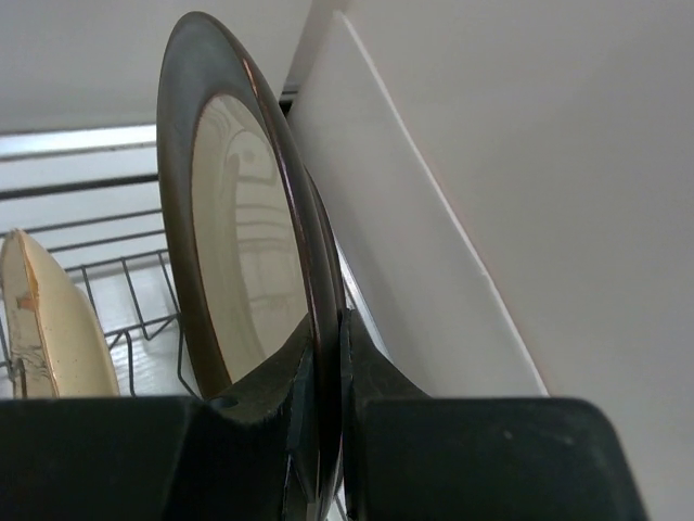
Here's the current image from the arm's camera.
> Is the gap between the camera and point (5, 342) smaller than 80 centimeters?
yes
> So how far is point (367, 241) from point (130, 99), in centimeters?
28.4 centimeters
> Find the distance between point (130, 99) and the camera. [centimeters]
42.8 centimeters
